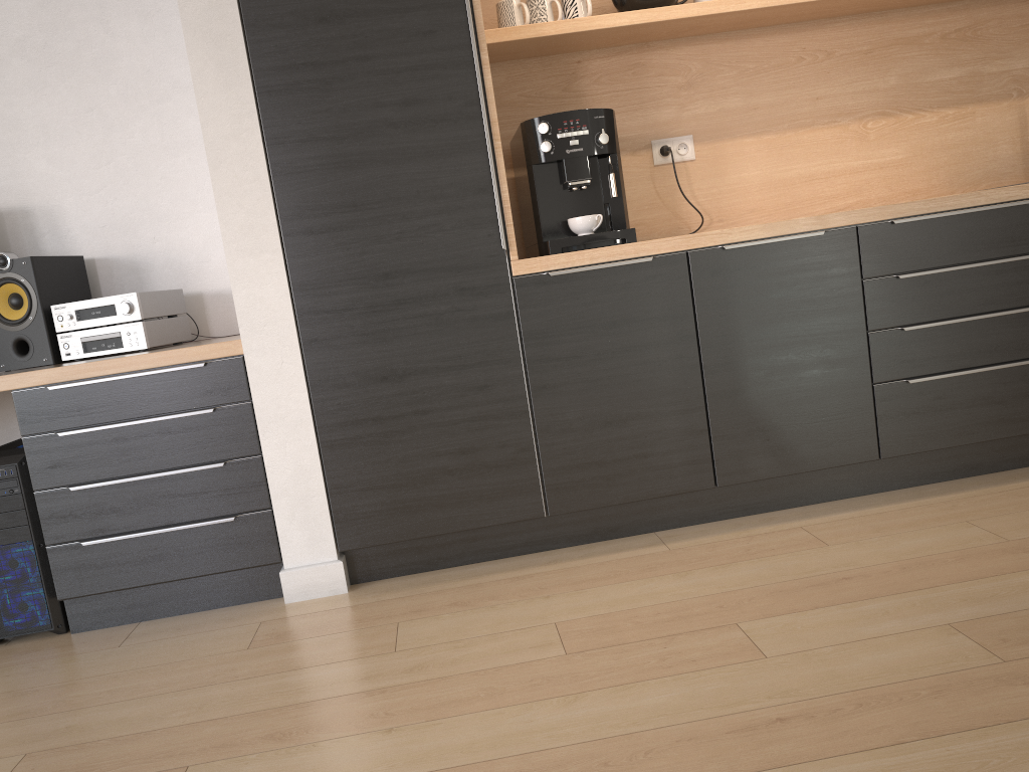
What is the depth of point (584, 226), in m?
2.54
